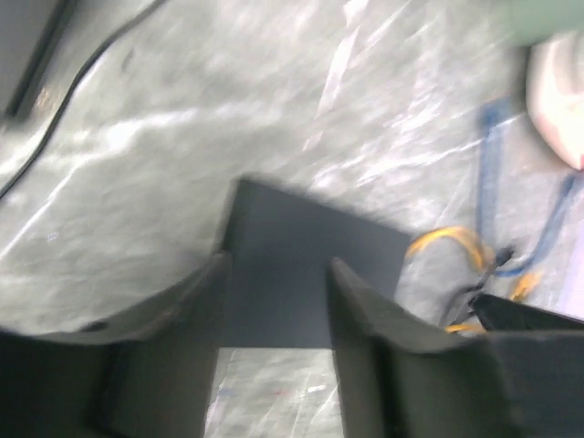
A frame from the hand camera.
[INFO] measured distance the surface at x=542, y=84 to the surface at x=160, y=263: 18.1 inches
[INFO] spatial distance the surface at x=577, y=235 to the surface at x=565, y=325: 19.7 inches
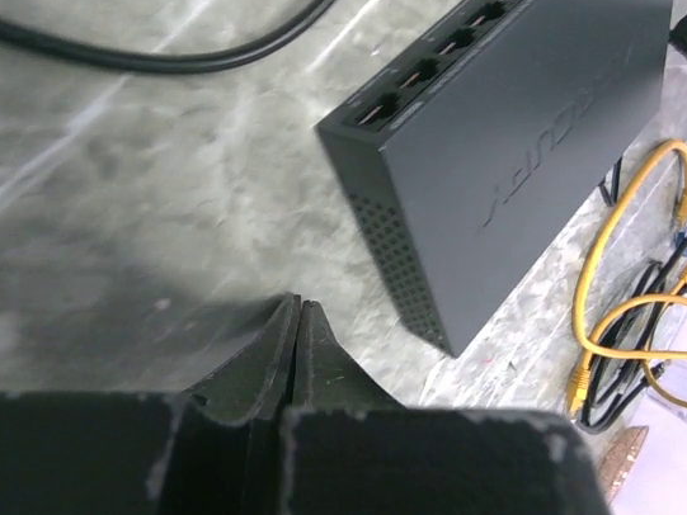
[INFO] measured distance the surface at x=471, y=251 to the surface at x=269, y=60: 3.5 inches
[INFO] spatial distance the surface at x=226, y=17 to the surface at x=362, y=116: 1.6 inches
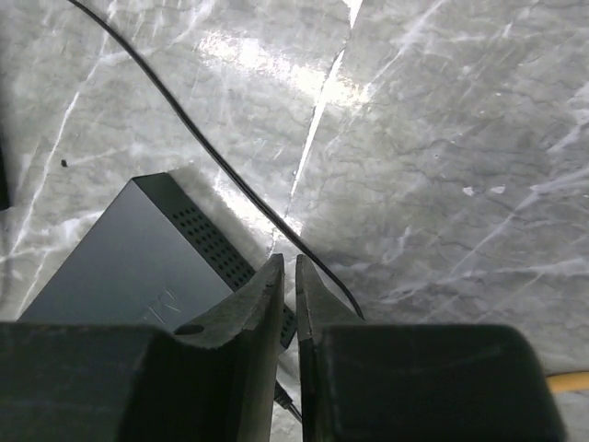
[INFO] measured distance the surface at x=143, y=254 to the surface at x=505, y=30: 6.7 inches
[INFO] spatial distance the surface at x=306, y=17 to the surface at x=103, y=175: 5.0 inches
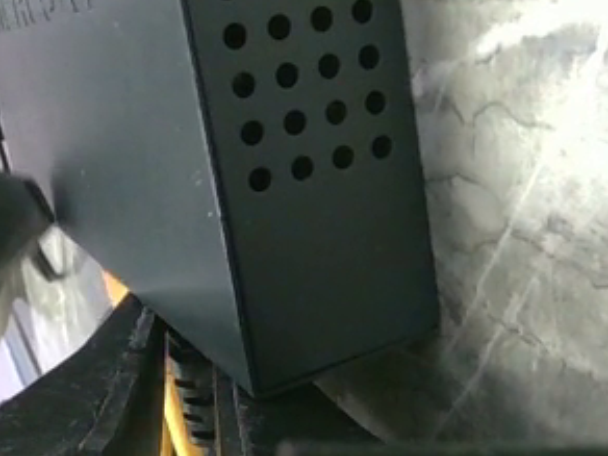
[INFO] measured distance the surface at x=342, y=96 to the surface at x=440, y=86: 0.4 inches
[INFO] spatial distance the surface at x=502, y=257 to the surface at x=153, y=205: 1.8 inches
